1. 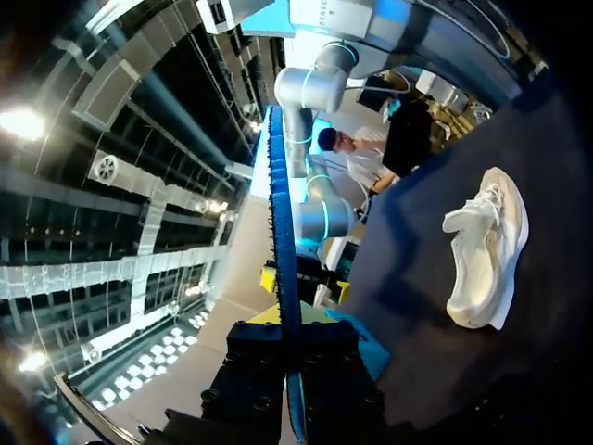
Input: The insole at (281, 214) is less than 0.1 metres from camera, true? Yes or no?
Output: Yes
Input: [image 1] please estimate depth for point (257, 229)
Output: 2.53 metres
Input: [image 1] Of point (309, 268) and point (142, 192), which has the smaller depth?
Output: Point (309, 268)
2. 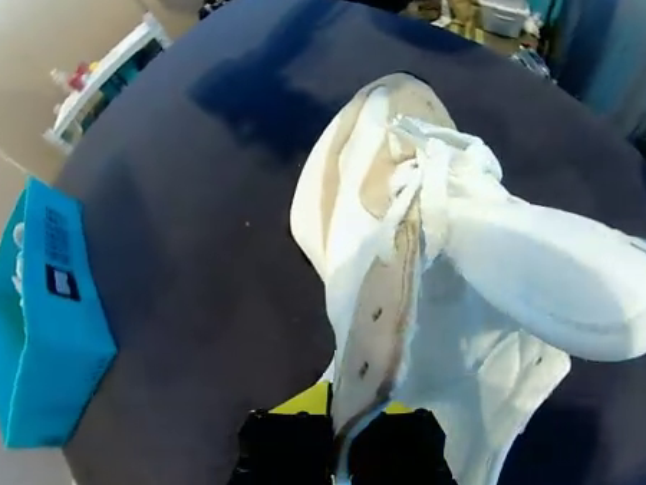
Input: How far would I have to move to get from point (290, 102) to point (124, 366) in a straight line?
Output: 0.40 metres
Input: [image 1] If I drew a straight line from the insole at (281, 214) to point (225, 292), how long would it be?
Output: 2.96 metres
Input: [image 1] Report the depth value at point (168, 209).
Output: 4.88 metres
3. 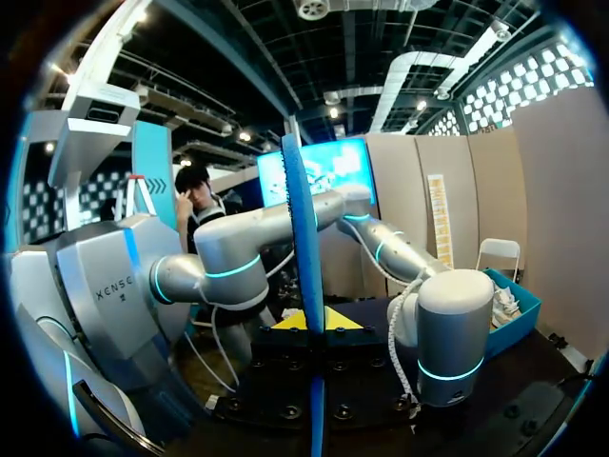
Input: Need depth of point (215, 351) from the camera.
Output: 1.70 metres
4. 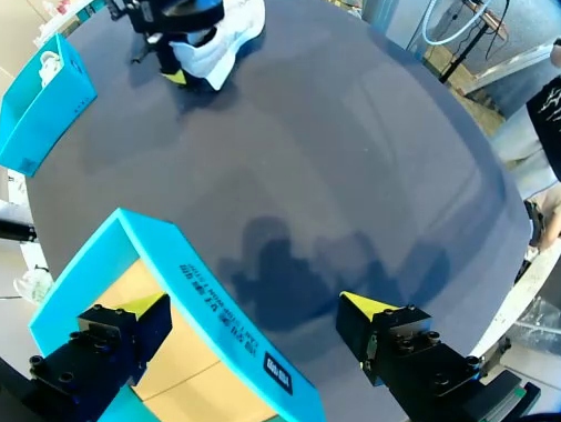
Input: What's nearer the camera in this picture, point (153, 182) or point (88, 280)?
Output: Point (88, 280)
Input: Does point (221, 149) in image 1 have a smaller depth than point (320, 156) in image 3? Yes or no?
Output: No
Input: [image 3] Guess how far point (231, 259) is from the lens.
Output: 0.34 metres
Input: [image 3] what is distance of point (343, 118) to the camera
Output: 5.74 metres
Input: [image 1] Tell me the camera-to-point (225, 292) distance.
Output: 2.67 metres
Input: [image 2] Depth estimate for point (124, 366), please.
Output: 0.30 metres
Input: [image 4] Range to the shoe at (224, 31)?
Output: 0.30 metres
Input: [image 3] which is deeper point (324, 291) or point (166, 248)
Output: Point (324, 291)
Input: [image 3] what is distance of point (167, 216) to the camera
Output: 1.95 metres
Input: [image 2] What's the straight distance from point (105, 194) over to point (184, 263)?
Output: 0.29 metres
